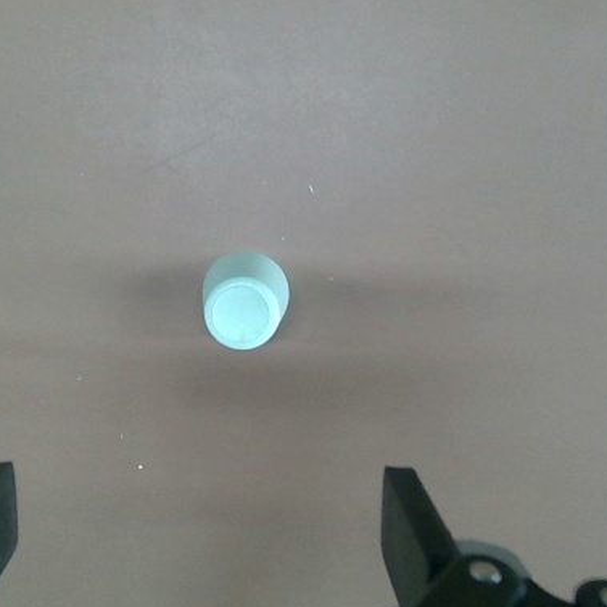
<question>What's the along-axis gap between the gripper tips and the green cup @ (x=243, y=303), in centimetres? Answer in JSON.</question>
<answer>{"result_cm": 30.5}</answer>
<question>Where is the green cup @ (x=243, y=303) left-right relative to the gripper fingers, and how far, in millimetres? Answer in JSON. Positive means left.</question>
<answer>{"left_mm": -11}</answer>
